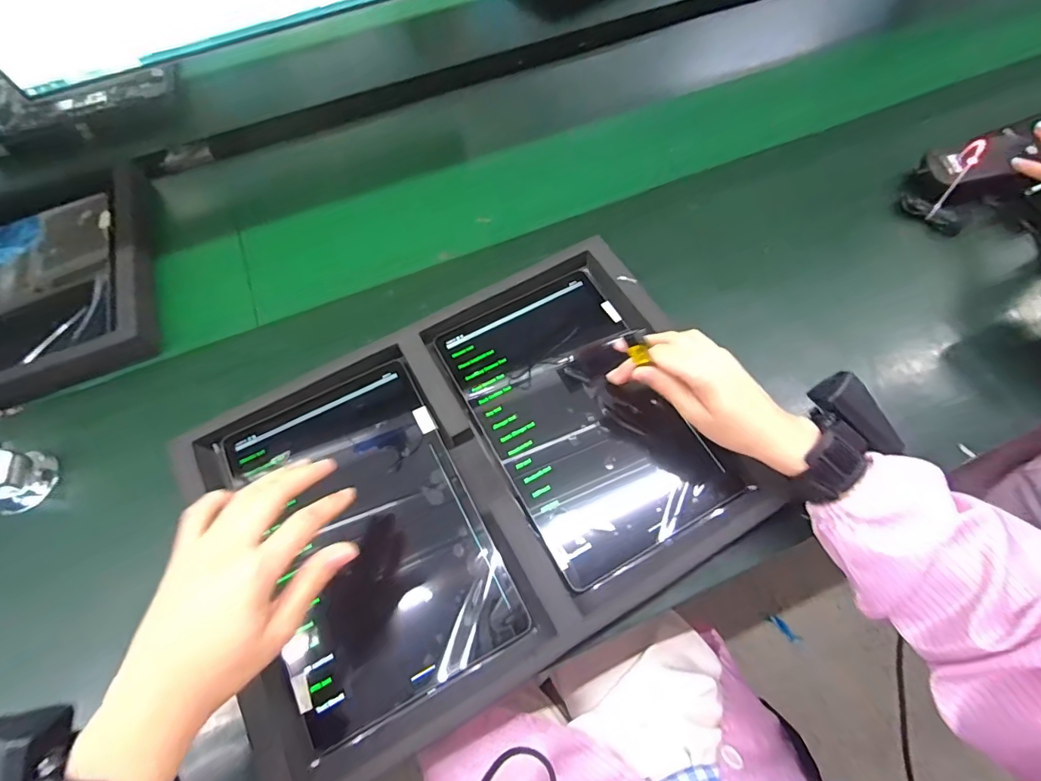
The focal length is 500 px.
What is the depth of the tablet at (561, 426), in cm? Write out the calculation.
Edge pixels: (512, 300), (661, 542)
Physical size ≈ 25.1 cm
Apparent size = √((661 − 512)² + (542 − 300)²) = 284 px
Depth = focal length × physical size / apparent size = 500 × 25.1 / 284 = 44.2 cm
